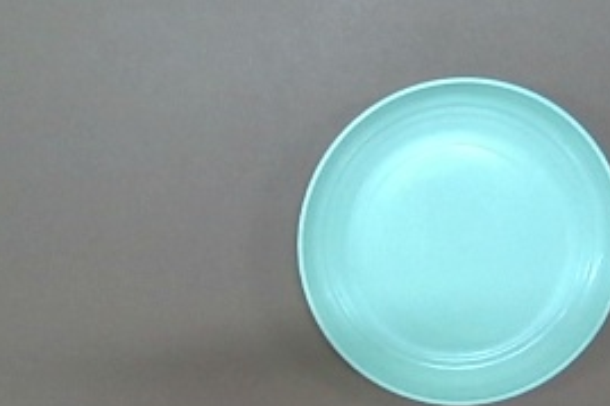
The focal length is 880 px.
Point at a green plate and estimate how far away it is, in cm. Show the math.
Location: (466, 237)
Opposite edges: (462, 78), (462, 404)
Size in pixels = 404 - 78 = 326 px
Physical size: about 19.7 cm
Distance from the camera = focal length * physical size / size in pixels = 880 * 19.7 / 326 = 53.2 cm
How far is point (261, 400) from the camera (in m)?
0.57
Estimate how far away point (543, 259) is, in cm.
55.0
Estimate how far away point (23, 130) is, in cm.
53.6
